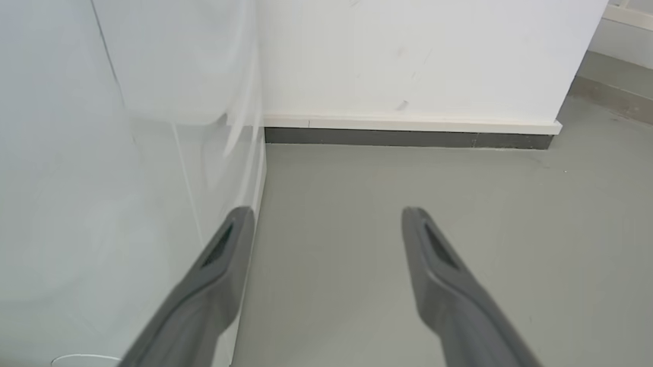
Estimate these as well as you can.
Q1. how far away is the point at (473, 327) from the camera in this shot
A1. Looks like 0.075 m.

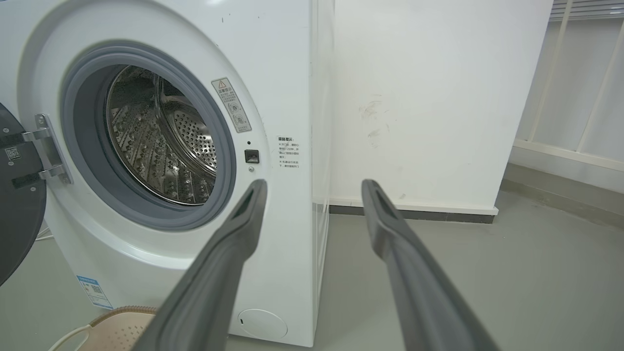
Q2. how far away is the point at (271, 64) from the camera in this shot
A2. Looks like 0.310 m.

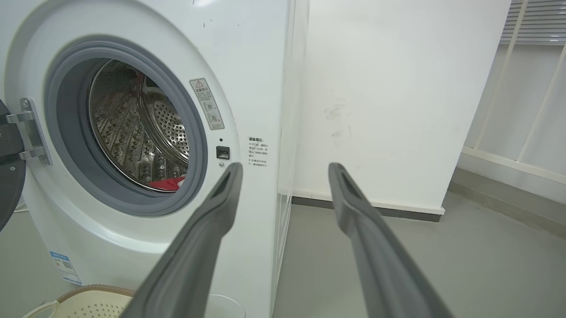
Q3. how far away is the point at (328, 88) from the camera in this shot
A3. Looks like 0.878 m.

